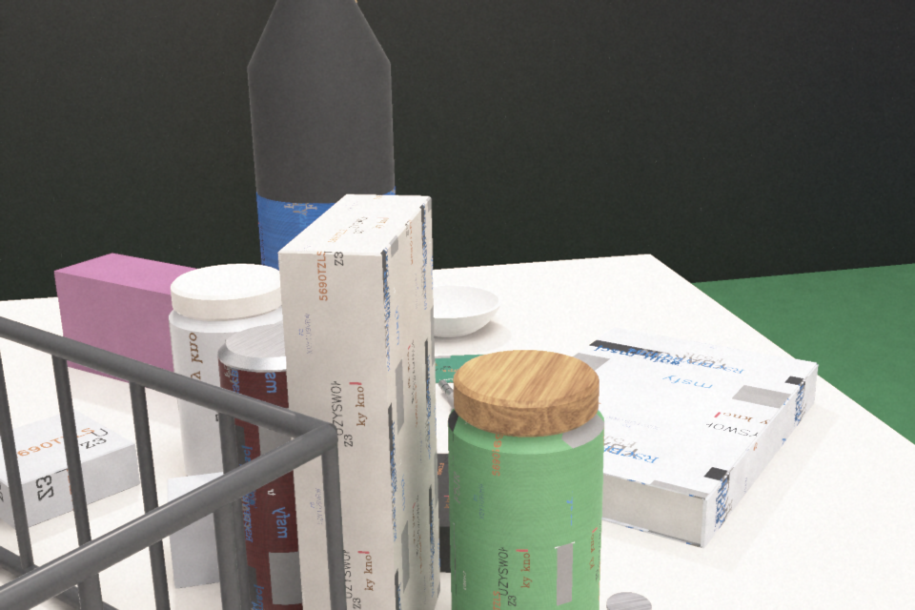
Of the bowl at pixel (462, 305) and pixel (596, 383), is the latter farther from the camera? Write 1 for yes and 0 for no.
0
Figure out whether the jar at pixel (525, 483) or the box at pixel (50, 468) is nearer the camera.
The jar
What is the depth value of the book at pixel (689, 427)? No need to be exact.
25 in
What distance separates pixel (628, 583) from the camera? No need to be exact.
21 in
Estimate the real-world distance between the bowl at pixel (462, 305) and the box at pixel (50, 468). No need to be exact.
16 in
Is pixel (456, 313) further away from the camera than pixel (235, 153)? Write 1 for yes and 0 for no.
0
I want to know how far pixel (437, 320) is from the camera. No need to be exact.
33 in
